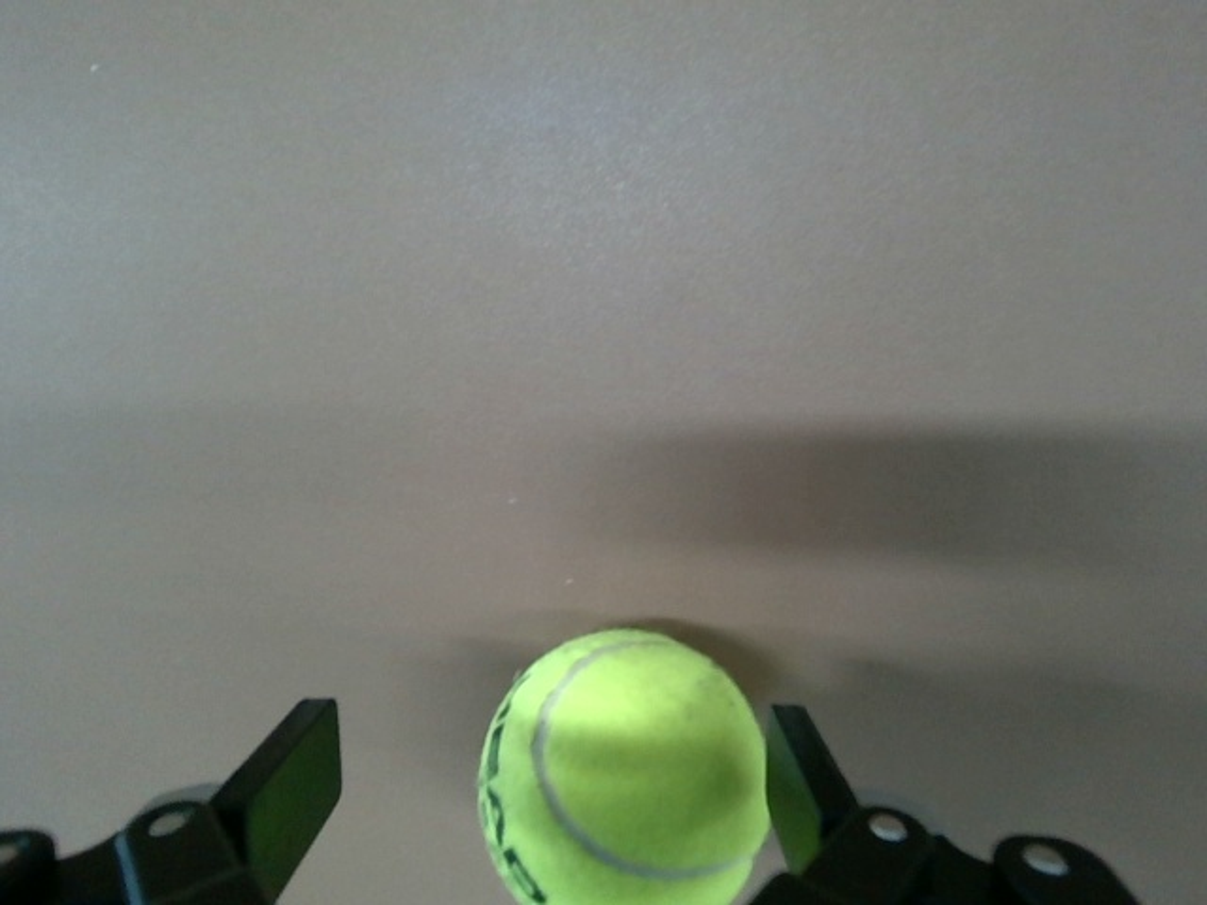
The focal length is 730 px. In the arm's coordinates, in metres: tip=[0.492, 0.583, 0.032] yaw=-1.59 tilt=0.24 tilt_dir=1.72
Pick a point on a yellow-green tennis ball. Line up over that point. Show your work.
Yellow-green tennis ball: at (623, 777)
Where the gripper would land: (560, 721)
Error right in the image ≈ 0.015 m
Error up in the image ≈ -0.010 m
Image right, in the arm's axes = (cos(yaw), sin(yaw)) = (cos(-1.59), sin(-1.59)) = (-0.019, -1.000)
Image up, in the arm's axes = (-sin(yaw), cos(yaw)) = (1.000, -0.019)
Move = error right × image right + error up × image up = 0.015 × (-0.019, -1.000) + (-0.010) × (1.000, -0.019) = (-0.010, -0.015) m
Goal = tip + move = (0.492, 0.583) + (-0.010, -0.015) = (0.482, 0.568) m
Distance to move = √((-0.010)² + (-0.015)²) = 0.018 m
Already lined up (within 0.02 m)? 0.018 < 0.02, so yes
